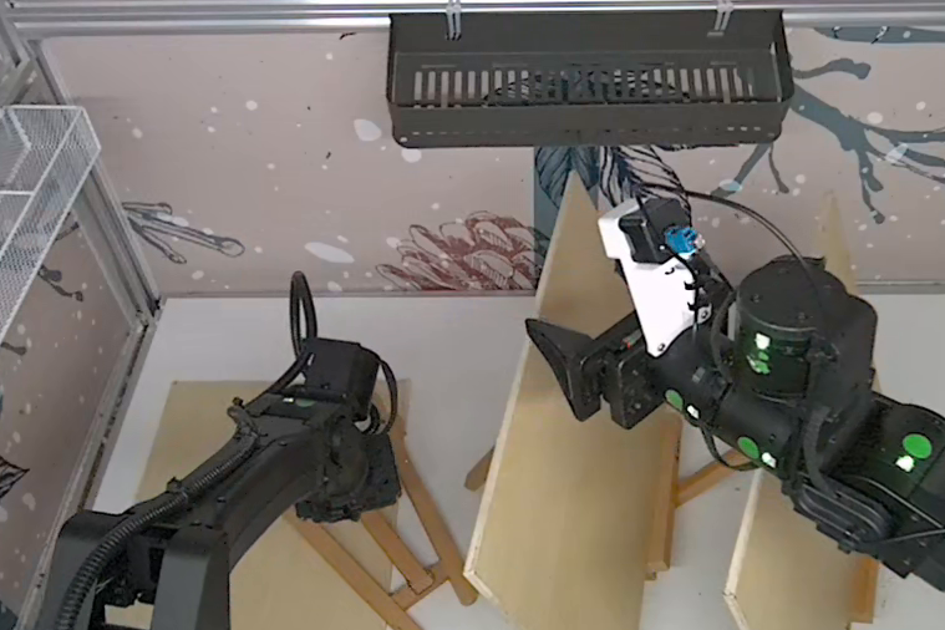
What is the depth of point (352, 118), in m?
1.076
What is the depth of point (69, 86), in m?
1.027
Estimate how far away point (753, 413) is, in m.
0.527
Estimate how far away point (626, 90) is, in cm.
106.8
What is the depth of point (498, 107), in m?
1.060
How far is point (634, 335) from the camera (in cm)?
56.3
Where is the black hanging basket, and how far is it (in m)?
(448, 86), 0.949 m
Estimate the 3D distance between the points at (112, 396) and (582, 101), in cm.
71.5
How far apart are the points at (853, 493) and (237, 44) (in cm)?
83.5
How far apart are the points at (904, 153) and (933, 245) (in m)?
0.164
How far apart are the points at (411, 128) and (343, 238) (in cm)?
32.6
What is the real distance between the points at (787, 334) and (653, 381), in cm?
12.9
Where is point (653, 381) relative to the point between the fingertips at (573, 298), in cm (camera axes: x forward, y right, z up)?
-7.6, 4.7, -5.9
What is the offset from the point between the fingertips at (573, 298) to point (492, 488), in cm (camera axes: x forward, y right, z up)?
1.2, -5.9, -13.9
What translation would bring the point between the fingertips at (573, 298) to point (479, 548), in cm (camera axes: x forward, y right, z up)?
-2.0, -6.6, -17.7
